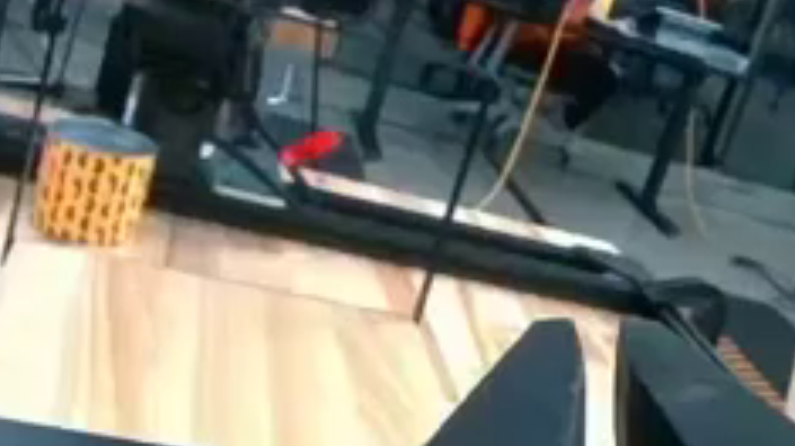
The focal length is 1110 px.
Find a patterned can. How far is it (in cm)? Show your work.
Pixel: (96, 163)
Edge pixels: (42, 170), (144, 195)
Span in the image = √((144 − 42)² + (195 − 170)²) = 105 px
True span ≈ 5.5 cm
Distance = focal length × true span ÷ span in the image = 1110 × 5.5 ÷ 105 = 58.1 cm
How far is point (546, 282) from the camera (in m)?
0.75
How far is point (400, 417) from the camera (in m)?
0.43
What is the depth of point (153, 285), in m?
0.47
